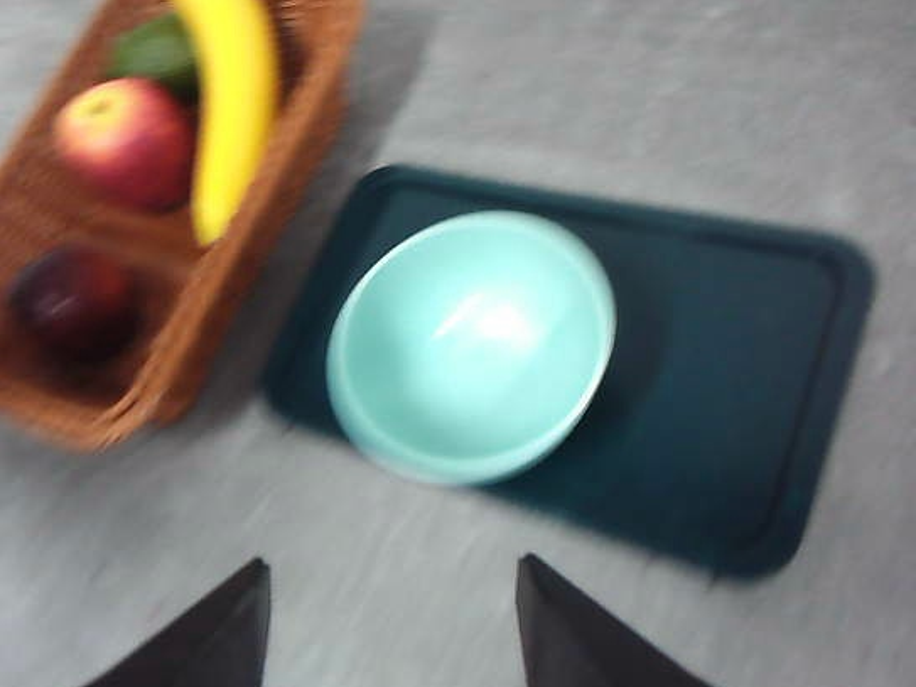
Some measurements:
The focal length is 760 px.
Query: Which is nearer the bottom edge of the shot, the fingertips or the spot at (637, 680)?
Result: The spot at (637, 680).
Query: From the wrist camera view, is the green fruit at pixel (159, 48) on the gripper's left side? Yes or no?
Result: Yes.
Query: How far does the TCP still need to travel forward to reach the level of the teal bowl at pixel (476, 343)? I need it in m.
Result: 0.26m.
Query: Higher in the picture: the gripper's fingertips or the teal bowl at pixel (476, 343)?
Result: The teal bowl at pixel (476, 343).
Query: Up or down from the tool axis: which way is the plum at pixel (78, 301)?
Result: Down.
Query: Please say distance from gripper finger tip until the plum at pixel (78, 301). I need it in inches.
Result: 13in.
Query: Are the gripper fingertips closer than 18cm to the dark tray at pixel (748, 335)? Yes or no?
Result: No.
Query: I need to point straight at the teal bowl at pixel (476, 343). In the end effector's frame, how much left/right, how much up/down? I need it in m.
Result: Right 0.04m, down 0.04m.
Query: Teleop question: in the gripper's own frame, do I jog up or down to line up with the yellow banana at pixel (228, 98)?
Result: Up.
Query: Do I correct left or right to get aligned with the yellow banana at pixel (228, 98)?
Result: Left.
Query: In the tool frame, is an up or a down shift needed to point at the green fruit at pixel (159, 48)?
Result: Up.
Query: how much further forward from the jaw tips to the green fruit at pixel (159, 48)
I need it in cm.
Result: 40cm.
